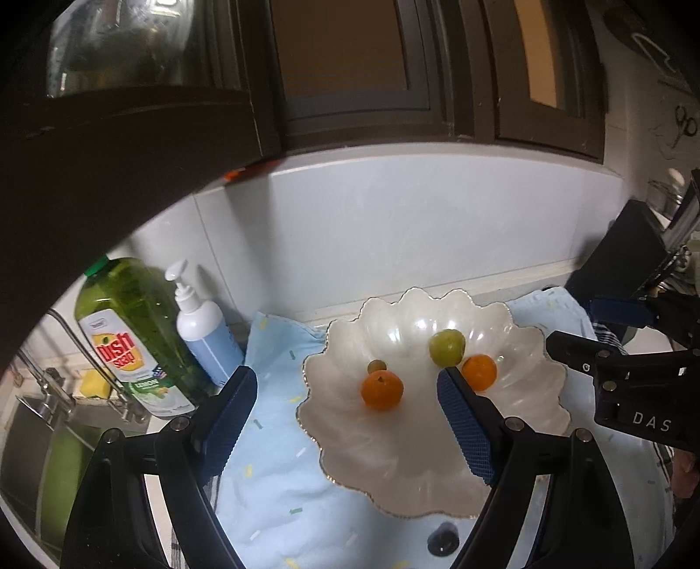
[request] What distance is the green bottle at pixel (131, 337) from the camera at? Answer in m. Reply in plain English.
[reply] I'd say 0.212 m.
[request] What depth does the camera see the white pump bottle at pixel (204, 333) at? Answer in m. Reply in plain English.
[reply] About 0.273 m.
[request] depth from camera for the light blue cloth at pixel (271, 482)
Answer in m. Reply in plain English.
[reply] Around 0.230 m.
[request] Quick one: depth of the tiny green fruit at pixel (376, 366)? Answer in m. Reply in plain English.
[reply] The camera is 0.322 m from the tiny green fruit at pixel (376, 366).
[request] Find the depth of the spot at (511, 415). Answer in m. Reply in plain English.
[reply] Depth: 0.242 m.
